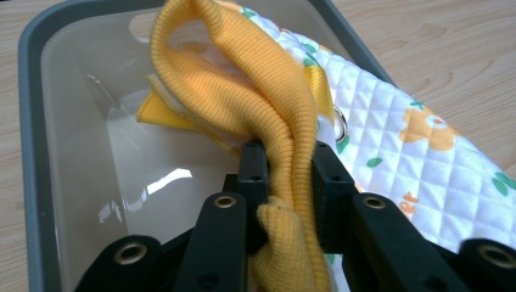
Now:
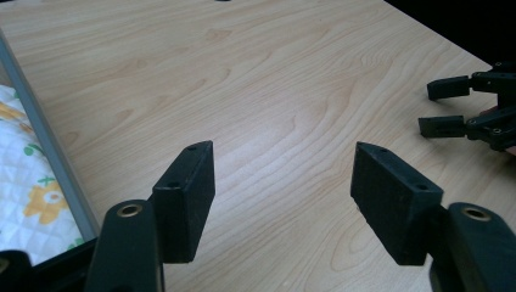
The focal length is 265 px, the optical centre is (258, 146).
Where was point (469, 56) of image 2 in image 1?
out of view
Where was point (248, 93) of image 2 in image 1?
[474, 103]
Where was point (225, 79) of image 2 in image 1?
[449, 83]
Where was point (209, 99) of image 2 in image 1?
[437, 102]
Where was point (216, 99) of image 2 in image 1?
[443, 103]
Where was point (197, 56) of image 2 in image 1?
[417, 52]
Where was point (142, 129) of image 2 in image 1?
hidden
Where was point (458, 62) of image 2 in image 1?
out of view
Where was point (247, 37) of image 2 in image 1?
[464, 38]
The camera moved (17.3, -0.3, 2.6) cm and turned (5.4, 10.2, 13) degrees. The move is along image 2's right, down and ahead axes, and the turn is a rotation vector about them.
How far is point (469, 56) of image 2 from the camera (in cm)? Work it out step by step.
Same point in image 1: out of view, so can't triangulate
Depth ≈ 39.4 cm
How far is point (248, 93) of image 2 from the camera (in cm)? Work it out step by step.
Same point in image 1: (474, 103)
Lens distortion: small
Corrected for the turn = (474, 103) rotated by (-5.4, -10.2, -13) degrees = (392, 95)
Disparity in x = 392 - 248 = 144 px
Pixels from centre = 392 - 258 = 134 px
Depth = (focal length * move right - pixels from centre * move ahead) / disparity = (265 * 17.3 - 134 * 2.6) / 144 = (4584.5 - 348.4) / 144 = 4236.1 / 144 = 29.4 cm
